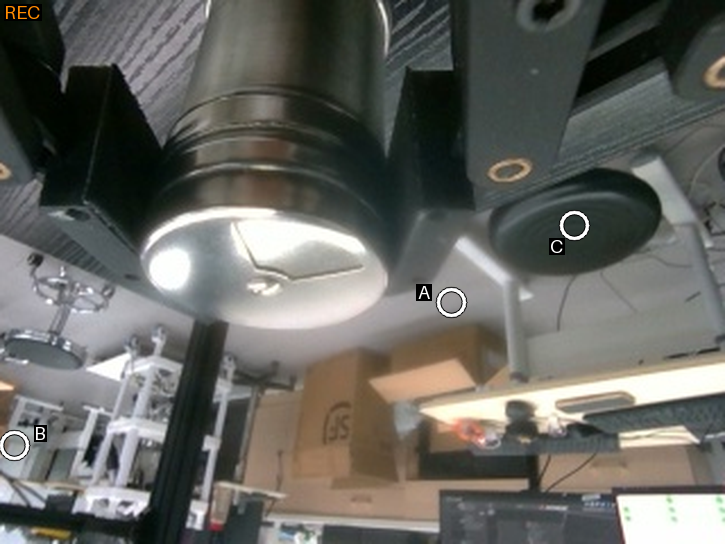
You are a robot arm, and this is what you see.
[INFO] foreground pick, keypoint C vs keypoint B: Keypoint C
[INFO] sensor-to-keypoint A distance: 2.2 m
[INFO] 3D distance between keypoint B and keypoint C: 5.6 m
